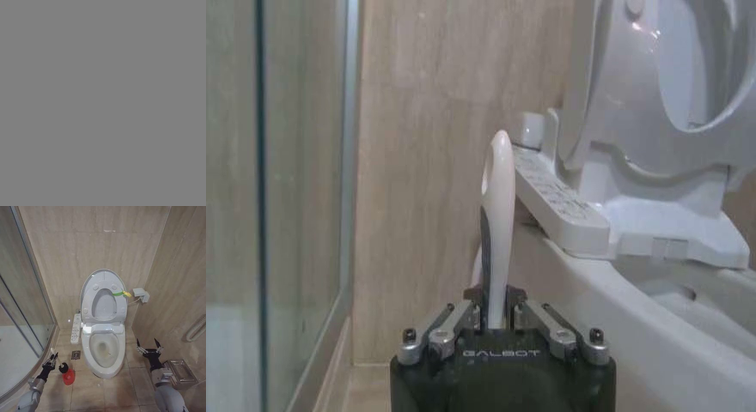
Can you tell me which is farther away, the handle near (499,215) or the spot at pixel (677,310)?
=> the spot at pixel (677,310)
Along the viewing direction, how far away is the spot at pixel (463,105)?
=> 775 millimeters
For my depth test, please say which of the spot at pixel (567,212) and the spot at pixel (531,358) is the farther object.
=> the spot at pixel (567,212)
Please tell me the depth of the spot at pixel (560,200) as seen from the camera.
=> 380 millimeters
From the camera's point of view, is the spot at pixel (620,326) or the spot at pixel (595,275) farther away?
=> the spot at pixel (595,275)
